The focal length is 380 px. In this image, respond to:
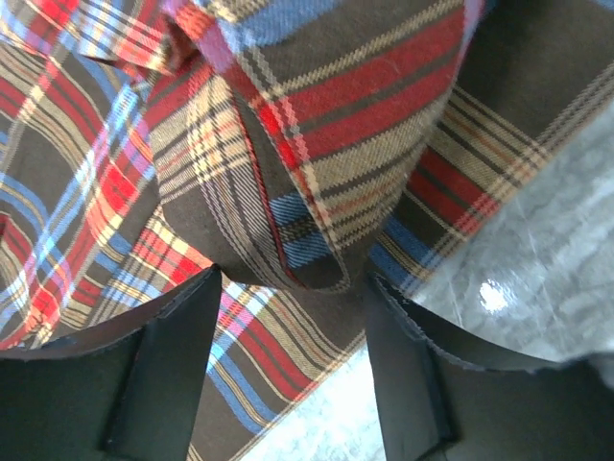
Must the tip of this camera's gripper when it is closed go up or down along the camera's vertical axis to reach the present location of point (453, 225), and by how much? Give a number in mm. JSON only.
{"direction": "up", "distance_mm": 21}

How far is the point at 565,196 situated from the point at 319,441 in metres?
0.168

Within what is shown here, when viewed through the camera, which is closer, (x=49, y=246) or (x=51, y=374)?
(x=51, y=374)

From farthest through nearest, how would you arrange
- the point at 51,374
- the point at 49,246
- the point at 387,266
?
the point at 49,246, the point at 387,266, the point at 51,374

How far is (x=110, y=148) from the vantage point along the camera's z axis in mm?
192

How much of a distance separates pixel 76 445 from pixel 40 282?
0.736 feet

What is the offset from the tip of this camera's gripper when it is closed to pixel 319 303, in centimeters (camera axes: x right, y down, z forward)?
(1.3, 1.5, 2.4)

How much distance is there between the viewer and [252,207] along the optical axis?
0.106 m

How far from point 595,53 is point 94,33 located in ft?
0.587

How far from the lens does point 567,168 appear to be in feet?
0.463

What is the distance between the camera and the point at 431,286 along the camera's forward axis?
0.549 ft

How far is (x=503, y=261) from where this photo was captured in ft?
0.508

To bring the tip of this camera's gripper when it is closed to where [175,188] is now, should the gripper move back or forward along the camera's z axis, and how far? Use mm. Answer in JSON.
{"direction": "back", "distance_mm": 24}

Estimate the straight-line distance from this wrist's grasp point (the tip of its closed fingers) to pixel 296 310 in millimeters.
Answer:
35

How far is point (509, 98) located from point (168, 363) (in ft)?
0.453

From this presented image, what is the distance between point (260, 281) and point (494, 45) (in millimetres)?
116

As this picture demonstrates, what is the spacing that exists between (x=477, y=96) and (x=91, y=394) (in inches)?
5.67

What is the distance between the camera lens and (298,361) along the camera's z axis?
18.2cm

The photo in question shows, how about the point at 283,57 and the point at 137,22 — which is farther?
the point at 137,22

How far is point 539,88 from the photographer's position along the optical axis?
0.127 metres

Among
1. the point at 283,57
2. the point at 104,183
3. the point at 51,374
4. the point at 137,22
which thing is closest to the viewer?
the point at 51,374

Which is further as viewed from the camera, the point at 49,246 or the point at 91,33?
the point at 49,246

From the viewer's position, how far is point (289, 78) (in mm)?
79

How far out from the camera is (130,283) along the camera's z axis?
205mm

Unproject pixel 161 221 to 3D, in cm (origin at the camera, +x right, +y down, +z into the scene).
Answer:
(-7.1, -0.6, 18.6)

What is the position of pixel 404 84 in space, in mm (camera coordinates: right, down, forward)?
(22, -32, 82)

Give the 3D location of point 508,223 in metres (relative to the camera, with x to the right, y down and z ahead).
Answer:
(0.083, -0.004, 0.152)
